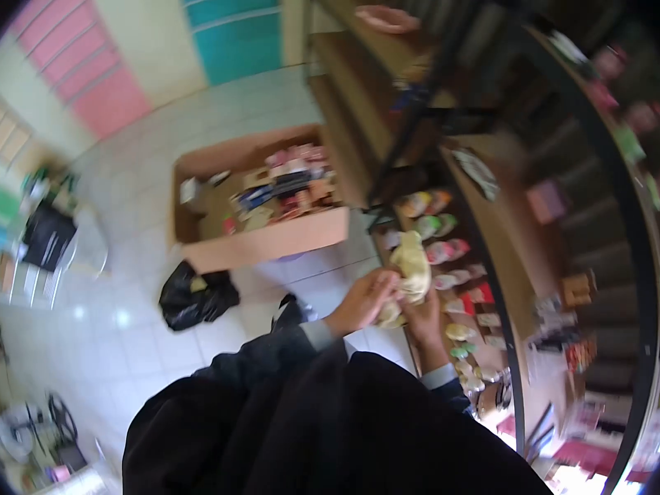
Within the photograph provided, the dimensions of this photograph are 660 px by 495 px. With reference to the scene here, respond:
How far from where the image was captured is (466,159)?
22.76 inches

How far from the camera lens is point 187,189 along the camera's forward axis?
2.566 ft

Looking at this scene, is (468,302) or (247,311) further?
(247,311)

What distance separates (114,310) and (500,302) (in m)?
1.868

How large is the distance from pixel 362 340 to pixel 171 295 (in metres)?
1.057

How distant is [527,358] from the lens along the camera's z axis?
468mm

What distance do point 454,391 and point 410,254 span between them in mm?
242

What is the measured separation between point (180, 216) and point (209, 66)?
1.479 m

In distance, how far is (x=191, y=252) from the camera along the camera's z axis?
0.746m

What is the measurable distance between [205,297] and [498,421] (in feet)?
5.023

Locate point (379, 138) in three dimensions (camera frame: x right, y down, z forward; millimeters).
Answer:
(221, -488, 1051)

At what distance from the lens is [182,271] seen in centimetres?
117.4

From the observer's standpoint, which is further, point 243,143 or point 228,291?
point 228,291

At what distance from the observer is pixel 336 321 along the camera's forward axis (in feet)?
1.131

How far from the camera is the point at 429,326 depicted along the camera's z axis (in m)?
0.369

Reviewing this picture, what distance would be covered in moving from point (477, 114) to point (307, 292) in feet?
3.642

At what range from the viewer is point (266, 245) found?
2.648ft

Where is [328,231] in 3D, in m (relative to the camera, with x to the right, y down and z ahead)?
(-0.004, -0.053, 0.836)

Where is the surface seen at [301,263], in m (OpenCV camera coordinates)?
(-0.147, 0.083, 1.301)

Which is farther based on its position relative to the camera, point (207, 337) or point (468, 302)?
point (207, 337)

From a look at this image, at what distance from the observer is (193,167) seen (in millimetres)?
777
